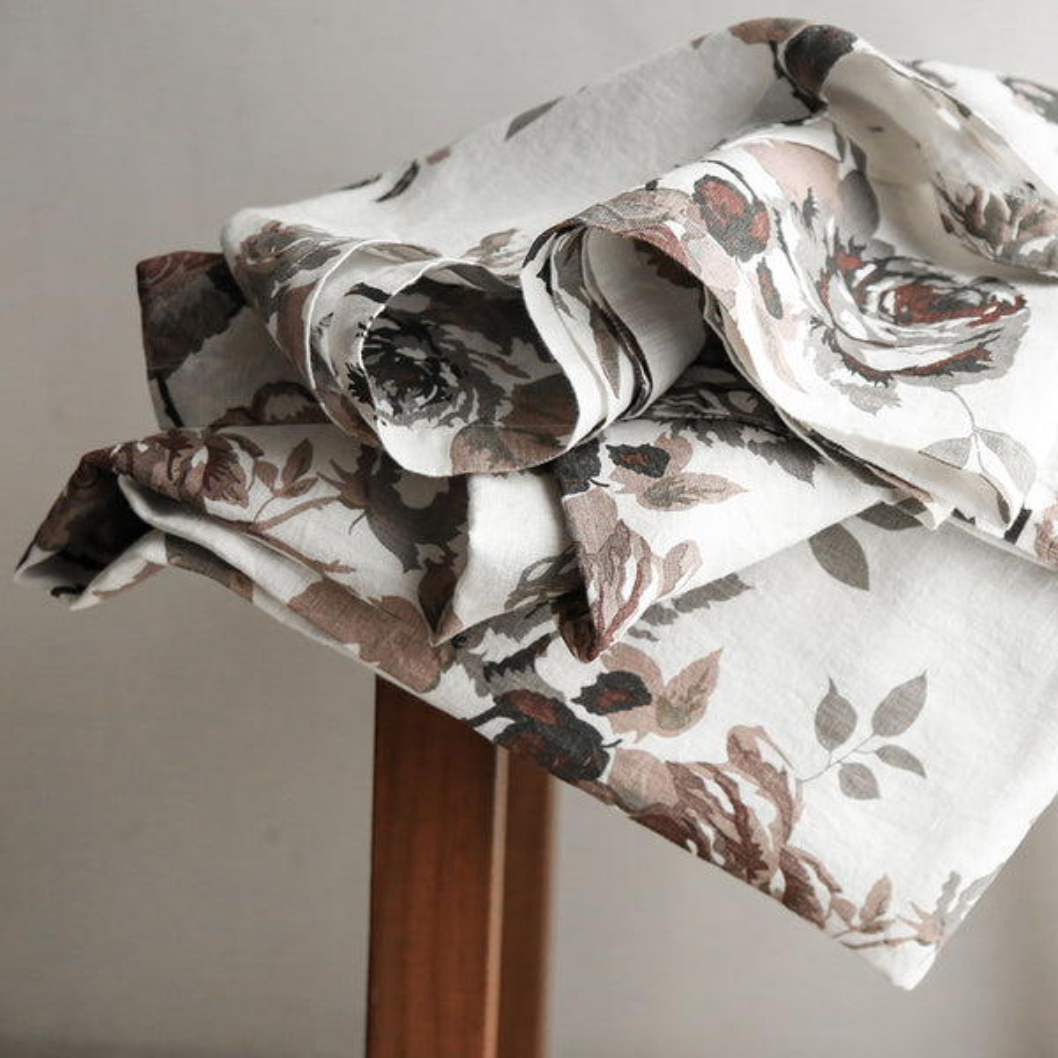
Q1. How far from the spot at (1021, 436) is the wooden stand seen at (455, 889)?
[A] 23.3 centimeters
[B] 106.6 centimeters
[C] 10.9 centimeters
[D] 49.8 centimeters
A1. [A]

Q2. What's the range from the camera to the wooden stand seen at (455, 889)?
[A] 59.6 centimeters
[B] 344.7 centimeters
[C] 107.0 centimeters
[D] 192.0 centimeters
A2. [A]

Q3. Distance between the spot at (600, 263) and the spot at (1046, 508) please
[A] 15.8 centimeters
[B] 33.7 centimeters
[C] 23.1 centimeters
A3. [A]

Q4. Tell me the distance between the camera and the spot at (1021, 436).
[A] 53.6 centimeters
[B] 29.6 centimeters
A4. [A]

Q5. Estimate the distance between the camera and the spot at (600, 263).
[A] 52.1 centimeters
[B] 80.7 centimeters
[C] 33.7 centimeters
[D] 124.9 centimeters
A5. [A]

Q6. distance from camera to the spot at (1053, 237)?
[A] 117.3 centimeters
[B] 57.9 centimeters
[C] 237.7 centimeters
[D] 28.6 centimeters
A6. [B]

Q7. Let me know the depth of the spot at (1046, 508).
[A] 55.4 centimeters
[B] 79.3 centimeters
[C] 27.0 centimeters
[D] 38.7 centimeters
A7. [A]

